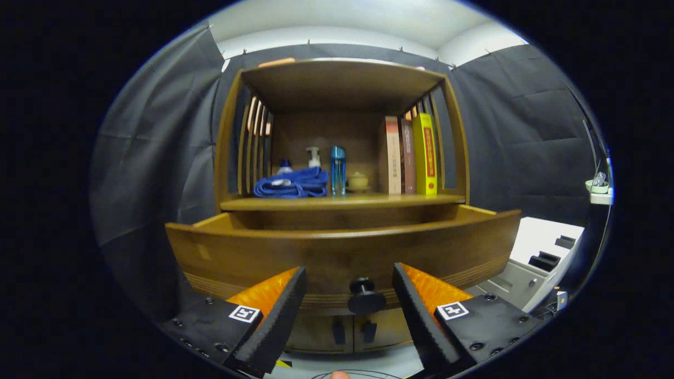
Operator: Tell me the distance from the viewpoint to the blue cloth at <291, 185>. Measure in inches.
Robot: It's 17.8 in away.
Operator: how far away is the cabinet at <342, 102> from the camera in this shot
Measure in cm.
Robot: About 63.2 cm.
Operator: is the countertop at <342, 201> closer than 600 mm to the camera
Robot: yep
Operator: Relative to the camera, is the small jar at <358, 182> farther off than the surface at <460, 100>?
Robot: nope
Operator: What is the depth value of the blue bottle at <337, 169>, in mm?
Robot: 675 mm or so.
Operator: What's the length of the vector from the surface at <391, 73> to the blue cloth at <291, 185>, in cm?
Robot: Roughly 47.0 cm.
